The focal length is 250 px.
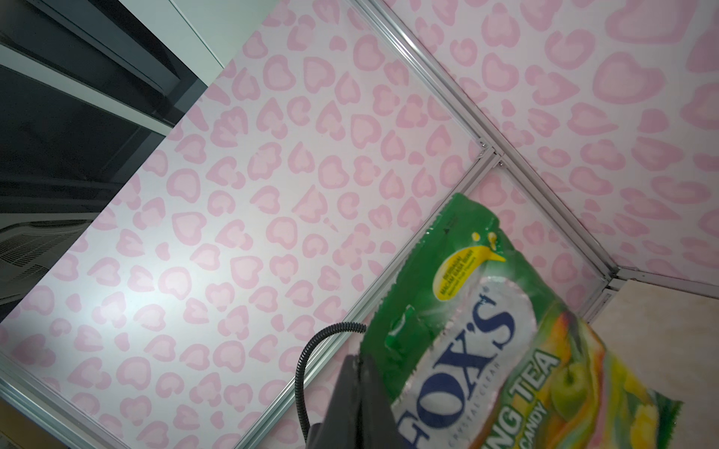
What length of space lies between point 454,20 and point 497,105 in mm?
173

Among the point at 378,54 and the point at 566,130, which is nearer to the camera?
the point at 566,130

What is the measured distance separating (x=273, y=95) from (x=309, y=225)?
0.28 m

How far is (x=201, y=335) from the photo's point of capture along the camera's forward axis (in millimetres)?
563

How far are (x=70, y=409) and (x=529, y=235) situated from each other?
1.09 m

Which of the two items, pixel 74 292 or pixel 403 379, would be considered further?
pixel 74 292

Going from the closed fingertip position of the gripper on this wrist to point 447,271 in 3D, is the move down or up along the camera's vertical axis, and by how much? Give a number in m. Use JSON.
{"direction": "up", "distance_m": 0.033}

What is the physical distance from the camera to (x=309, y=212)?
0.58 m

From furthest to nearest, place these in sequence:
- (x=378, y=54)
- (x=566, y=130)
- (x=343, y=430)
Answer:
(x=378, y=54)
(x=566, y=130)
(x=343, y=430)

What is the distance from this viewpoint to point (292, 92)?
564mm

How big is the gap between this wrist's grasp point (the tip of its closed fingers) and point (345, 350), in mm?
543

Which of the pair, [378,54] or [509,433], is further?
[378,54]

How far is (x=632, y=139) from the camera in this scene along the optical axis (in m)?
0.37

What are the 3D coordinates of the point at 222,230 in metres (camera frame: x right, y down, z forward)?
(-0.302, 0.009, 0.561)

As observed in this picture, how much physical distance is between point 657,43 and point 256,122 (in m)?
0.63

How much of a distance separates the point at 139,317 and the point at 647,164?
0.97m

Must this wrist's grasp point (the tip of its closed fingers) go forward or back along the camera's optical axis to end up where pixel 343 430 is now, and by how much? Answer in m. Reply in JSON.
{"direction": "back", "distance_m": 0.033}

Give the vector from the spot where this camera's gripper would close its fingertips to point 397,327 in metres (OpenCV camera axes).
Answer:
(0.017, -0.014, 0.003)

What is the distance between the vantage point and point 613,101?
1.169 ft

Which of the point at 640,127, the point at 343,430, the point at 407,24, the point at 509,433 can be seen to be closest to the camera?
the point at 343,430

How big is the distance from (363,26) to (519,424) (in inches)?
26.72

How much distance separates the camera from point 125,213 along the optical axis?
21.24 inches

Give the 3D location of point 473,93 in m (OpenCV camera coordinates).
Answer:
(0.248, -0.265, 0.537)

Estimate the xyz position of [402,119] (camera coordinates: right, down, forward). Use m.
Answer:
(0.104, -0.230, 0.582)

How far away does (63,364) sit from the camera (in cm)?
53.4

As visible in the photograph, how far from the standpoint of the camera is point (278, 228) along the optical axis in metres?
0.57

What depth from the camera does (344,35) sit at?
562mm
